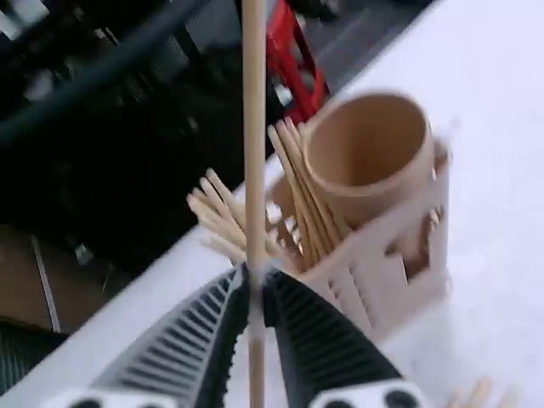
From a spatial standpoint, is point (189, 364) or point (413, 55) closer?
point (189, 364)

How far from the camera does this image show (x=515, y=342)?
0.286 m

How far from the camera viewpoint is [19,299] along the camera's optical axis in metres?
1.168

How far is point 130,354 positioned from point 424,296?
0.890 ft

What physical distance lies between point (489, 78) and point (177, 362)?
1.426ft

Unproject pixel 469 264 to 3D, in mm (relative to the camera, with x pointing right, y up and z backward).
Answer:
(166, -50, -324)

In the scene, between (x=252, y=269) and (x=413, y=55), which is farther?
(x=413, y=55)

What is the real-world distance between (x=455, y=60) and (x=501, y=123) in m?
0.105

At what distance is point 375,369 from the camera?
86 mm

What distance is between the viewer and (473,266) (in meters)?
0.322

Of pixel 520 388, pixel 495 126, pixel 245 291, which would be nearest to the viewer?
pixel 245 291

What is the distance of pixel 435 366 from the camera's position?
0.295 m

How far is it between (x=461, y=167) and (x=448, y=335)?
0.159m

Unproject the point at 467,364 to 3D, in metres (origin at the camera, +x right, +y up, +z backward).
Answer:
(0.146, -0.119, -0.289)

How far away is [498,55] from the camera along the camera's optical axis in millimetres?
413

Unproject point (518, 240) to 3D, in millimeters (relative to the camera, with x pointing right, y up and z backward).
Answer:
(204, -29, -319)

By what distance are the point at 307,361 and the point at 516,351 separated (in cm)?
26.8

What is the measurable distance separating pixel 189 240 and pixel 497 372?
0.333m

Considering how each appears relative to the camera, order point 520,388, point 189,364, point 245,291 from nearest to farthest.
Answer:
1. point 189,364
2. point 245,291
3. point 520,388

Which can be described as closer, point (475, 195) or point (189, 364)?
point (189, 364)

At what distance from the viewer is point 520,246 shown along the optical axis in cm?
31.7

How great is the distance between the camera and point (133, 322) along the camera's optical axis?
0.435m

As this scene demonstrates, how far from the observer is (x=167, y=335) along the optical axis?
0.094 metres
